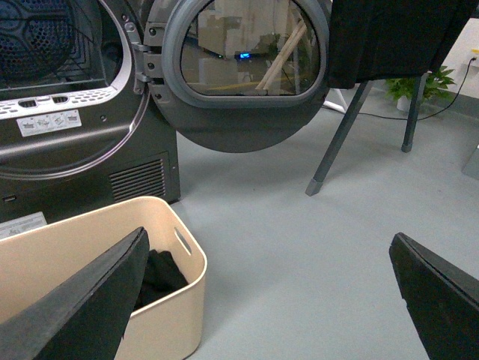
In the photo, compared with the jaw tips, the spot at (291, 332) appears lower.
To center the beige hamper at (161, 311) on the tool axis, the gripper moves 12 centimetres left and 30 centimetres down.
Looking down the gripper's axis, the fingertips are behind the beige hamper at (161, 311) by 20 centimetres.
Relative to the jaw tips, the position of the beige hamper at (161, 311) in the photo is lower.
